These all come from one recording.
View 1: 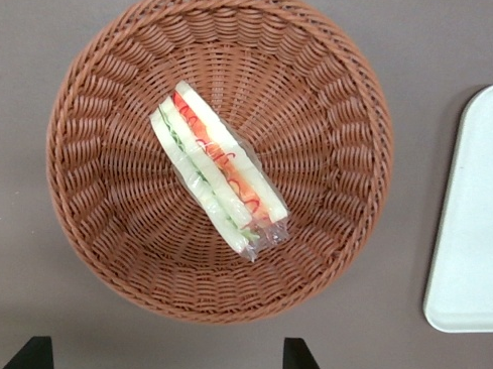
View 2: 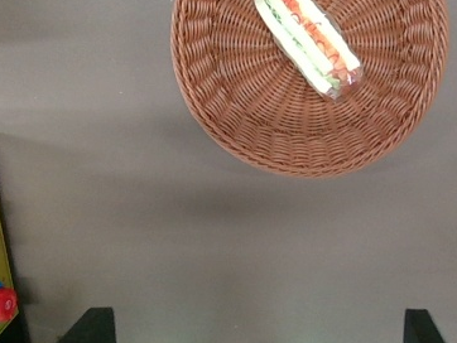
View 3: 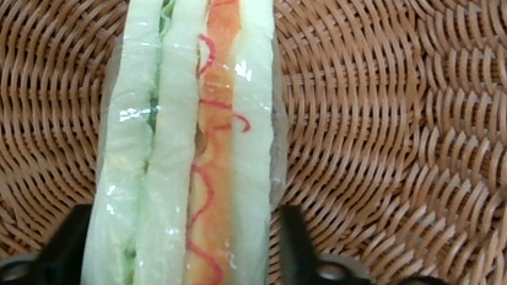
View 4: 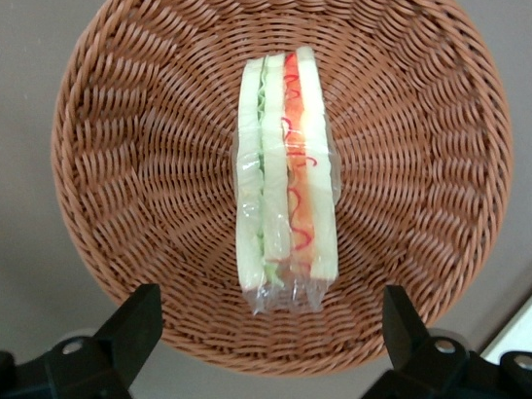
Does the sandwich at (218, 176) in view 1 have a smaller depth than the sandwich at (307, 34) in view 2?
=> Yes
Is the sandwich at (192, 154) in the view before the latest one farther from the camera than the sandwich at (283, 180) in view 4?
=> No
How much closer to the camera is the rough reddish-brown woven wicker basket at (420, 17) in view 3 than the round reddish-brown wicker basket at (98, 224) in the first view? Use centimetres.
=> 15.7
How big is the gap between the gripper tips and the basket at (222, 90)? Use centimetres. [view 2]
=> 43.7
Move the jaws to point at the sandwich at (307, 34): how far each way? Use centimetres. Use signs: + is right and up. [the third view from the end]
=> (+2.1, +11.9)
